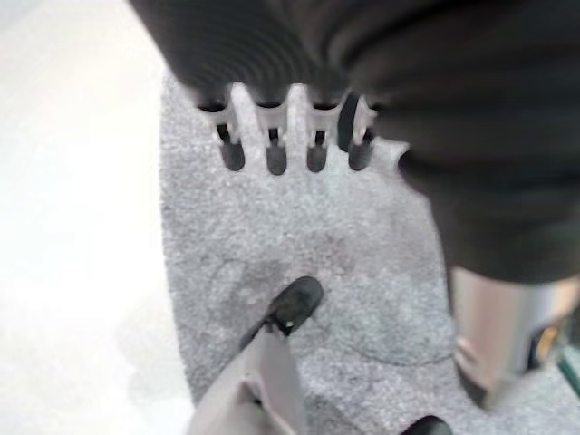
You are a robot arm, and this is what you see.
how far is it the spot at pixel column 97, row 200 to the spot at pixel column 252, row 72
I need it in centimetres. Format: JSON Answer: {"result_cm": 66.8}
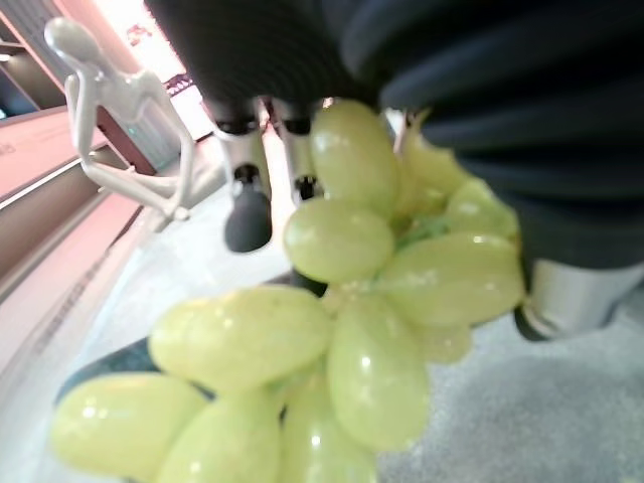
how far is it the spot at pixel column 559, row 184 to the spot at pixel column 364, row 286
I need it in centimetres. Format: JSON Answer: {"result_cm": 5.2}
